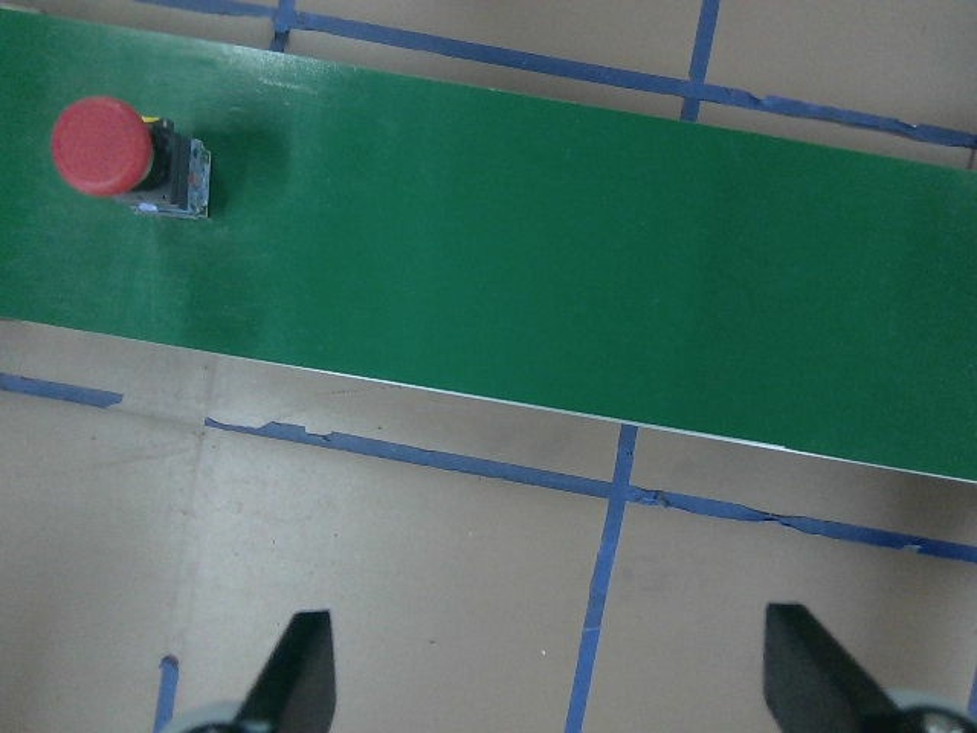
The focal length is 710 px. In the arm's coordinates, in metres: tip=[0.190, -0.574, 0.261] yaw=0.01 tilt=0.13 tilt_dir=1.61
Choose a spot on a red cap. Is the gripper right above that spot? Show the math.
Red cap: at (99, 141)
Spot straight below the gripper: (516, 472)
Error right in the image ~ -0.162 m
Error up in the image ~ 0.152 m
Image right, in the arm's axes = (cos(yaw), sin(yaw)) = (cos(0.01), sin(0.01)) = (1.000, 0.010)
Image up, in the arm's axes = (-sin(yaw), cos(yaw)) = (-0.010, 1.000)
Move = error right * image right + error up * image up = -0.162 * (1.000, 0.010) + 0.152 * (-0.010, 1.000) = (-0.164, 0.150) m
Goal = tip + move = (0.190, -0.574) + (-0.164, 0.150) = (0.026, -0.424) m
Distance to move = sqrt((-0.164)**2 + 0.150**2) = 0.222 m
Lined up (within 0.02 m)? 0.222 >= 0.02, so no
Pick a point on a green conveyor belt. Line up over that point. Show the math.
Green conveyor belt: at (435, 235)
Spot straight below the gripper: (516, 472)
Error right in the image ~ -0.039 m
Error up in the image ~ 0.126 m
Image right, in the arm's axes = (cos(yaw), sin(yaw)) = (cos(0.01), sin(0.01)) = (1.000, 0.010)
Image up, in the arm's axes = (-sin(yaw), cos(yaw)) = (-0.010, 1.000)
Move = error right * image right + error up * image up = -0.039 * (1.000, 0.010) + 0.126 * (-0.010, 1.000) = (-0.040, 0.126) m
Goal = tip + move = (0.190, -0.574) + (-0.040, 0.126) = (0.150, -0.448) m
Distance to move = sqrt((-0.040)**2 + 0.126**2) = 0.132 m
Already lined up (within 0.02 m)? 0.132 >= 0.02, so no
